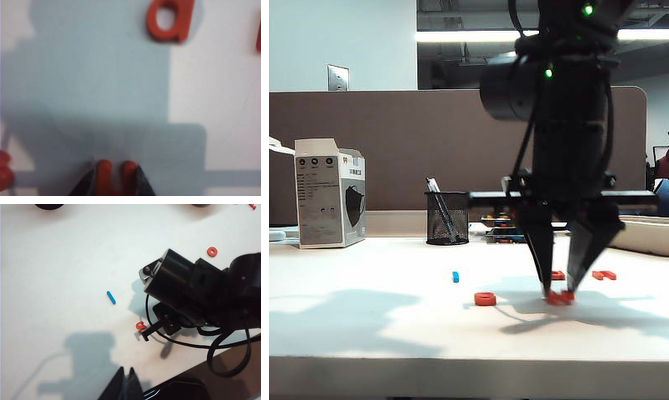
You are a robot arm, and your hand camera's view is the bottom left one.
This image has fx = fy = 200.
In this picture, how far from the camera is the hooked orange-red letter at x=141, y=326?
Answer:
16.7 inches
